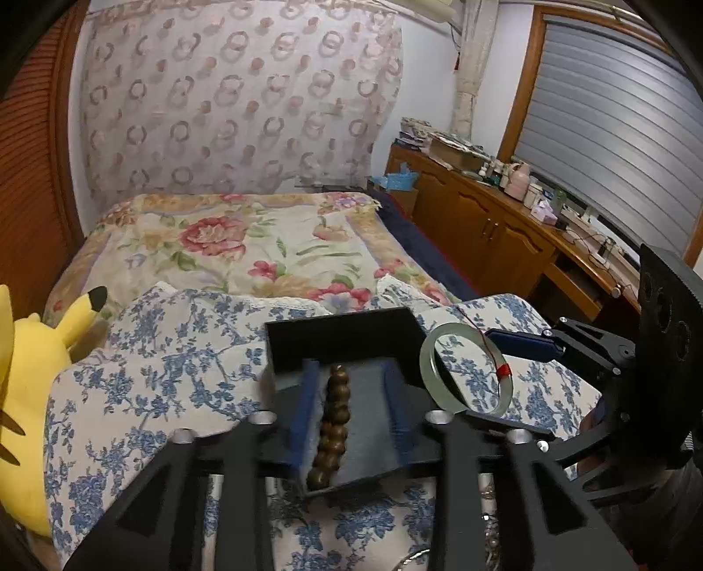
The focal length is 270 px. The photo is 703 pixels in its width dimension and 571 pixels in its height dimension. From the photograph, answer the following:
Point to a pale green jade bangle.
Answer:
(466,369)

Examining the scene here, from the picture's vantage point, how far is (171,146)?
1.276m

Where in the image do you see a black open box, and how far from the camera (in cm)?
(340, 341), 23.3 cm

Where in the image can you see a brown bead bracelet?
(332,427)

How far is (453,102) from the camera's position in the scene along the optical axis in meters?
1.648

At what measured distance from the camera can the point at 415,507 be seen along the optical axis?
0.158m

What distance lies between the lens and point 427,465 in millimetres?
63

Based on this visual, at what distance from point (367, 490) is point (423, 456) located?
0.468ft

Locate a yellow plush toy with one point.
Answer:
(39,373)

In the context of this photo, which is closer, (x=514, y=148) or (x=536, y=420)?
(x=536, y=420)

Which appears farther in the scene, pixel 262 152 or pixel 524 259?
pixel 262 152

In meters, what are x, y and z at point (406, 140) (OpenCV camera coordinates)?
(0.438, -1.257, 1.849)

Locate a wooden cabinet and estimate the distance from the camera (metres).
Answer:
[482, 229], 1.372 metres

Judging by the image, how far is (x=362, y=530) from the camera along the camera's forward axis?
5.54 inches

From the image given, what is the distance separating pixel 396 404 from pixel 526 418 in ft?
0.822

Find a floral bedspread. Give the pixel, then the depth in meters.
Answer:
(264, 245), 0.877 meters

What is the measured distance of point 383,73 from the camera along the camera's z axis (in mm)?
1462

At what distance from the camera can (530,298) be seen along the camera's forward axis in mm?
1199

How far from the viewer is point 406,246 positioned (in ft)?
3.493

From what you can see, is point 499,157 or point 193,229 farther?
point 499,157

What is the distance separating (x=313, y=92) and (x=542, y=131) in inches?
62.31

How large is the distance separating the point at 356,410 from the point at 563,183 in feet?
6.088

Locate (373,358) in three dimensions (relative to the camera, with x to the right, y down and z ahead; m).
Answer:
(0.021, 0.057, 0.254)
